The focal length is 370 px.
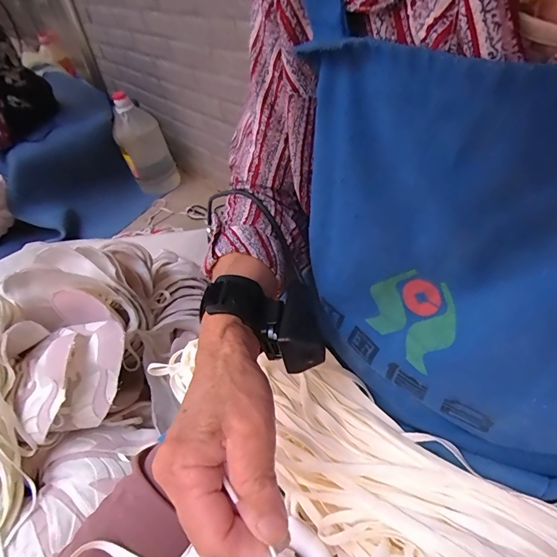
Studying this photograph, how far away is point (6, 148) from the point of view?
4.358 ft

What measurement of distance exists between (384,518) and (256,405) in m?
0.139

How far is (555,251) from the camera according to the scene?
171mm

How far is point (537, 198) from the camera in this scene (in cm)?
16.4

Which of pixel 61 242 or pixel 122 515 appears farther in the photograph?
pixel 61 242

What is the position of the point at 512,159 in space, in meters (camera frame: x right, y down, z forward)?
(0.100, -0.051, 0.159)

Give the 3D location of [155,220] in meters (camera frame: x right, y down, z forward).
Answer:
(-0.442, -0.207, 1.342)

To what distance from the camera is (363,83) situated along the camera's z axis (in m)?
0.197

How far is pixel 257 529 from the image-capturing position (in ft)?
0.598

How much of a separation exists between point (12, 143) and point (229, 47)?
94.5cm

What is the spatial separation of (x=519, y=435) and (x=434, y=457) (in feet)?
0.220

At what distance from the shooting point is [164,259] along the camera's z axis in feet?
3.173

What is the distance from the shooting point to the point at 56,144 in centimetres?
140.6

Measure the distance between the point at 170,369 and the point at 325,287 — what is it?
217 millimetres

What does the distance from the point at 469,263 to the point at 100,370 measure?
530 mm

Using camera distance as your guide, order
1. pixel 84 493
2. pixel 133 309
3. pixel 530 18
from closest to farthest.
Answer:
1. pixel 530 18
2. pixel 84 493
3. pixel 133 309

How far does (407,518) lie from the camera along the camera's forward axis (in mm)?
251

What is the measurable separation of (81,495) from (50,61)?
2.217 m

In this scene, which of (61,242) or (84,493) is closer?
(84,493)

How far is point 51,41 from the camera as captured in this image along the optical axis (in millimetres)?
2238

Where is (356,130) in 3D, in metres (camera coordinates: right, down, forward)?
(0.044, -0.084, 0.212)

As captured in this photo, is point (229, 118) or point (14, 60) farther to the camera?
point (14, 60)

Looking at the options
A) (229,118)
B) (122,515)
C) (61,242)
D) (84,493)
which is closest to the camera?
(122,515)
